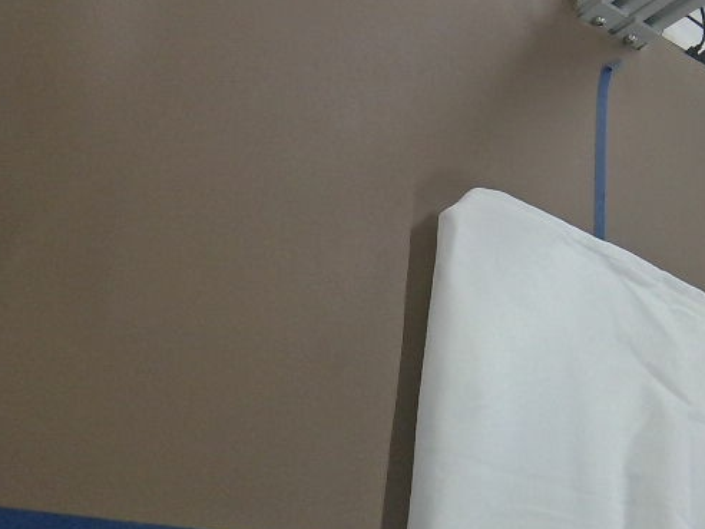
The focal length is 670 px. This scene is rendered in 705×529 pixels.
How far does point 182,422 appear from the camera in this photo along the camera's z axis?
0.290 meters

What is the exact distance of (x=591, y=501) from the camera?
0.378 meters

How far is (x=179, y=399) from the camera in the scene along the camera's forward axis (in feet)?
0.957

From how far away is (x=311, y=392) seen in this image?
0.320 meters

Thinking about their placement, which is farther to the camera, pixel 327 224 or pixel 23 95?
pixel 327 224

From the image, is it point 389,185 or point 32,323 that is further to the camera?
point 389,185

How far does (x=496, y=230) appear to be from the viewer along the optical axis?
0.393m

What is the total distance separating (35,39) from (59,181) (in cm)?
6.8

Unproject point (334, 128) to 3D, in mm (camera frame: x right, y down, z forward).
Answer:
(-10, -74, 363)

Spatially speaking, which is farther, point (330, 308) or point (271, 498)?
point (330, 308)

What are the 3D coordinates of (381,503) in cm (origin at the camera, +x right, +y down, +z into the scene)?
(1.4, 11.5, 32.2)

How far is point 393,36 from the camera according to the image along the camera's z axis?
0.398 meters

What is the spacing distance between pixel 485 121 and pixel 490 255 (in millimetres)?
90

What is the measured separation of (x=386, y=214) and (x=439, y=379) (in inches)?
3.67

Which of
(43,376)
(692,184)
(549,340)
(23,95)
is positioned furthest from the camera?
(692,184)

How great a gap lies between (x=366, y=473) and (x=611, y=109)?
318 millimetres

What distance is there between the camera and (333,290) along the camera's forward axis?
1.111 feet

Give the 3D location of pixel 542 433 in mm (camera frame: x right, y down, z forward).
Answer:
(107, 95, 375)

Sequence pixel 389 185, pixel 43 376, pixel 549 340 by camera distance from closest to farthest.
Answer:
pixel 43 376 < pixel 389 185 < pixel 549 340

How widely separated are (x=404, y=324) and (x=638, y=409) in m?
0.173

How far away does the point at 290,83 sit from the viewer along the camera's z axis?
35.7 cm

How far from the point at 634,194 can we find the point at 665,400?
0.468ft

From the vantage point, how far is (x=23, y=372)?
267 millimetres
